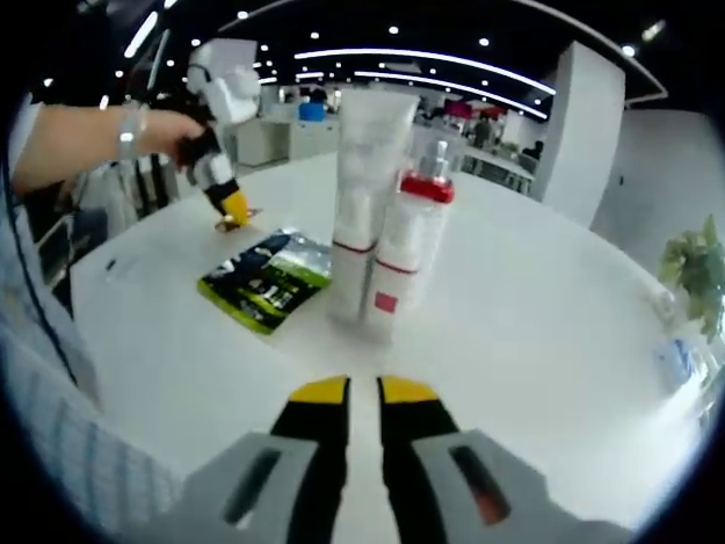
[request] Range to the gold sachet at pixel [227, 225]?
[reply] 12.5 inches
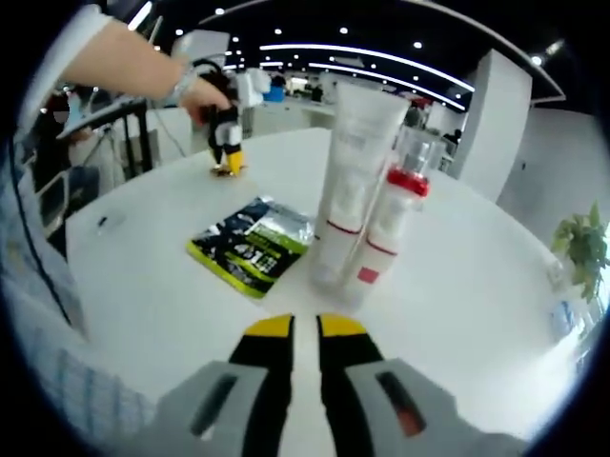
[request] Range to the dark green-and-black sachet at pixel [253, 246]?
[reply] 9.0 inches
